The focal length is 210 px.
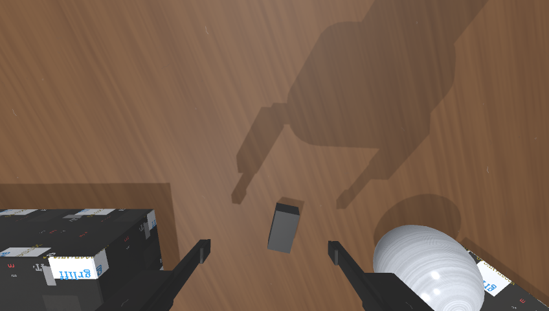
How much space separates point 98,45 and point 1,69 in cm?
8.5

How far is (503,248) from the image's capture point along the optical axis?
0.617 ft

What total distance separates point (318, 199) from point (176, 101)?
145 millimetres

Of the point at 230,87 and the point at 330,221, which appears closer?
the point at 230,87

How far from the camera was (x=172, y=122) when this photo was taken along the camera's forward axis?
0.172 m

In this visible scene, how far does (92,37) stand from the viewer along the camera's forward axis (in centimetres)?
16.0

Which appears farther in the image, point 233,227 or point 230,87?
point 233,227

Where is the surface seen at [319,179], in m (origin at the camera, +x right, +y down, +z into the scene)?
(0.039, 0.021, 0.179)

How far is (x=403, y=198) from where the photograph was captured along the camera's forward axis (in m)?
0.181

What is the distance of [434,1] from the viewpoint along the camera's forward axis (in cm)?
14.8

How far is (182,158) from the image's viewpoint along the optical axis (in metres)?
0.179

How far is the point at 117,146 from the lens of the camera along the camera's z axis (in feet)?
0.585

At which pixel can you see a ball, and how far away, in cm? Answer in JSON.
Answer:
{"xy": [432, 267], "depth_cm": 13.1}

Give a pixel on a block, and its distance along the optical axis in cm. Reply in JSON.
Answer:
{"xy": [283, 228], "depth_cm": 17.4}

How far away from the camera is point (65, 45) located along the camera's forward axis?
6.37 inches

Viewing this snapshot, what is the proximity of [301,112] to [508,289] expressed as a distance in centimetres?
23.7

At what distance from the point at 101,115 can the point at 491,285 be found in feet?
1.188

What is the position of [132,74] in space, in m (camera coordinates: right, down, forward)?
(-0.113, -0.064, 0.165)

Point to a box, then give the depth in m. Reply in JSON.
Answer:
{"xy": [72, 256], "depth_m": 0.129}
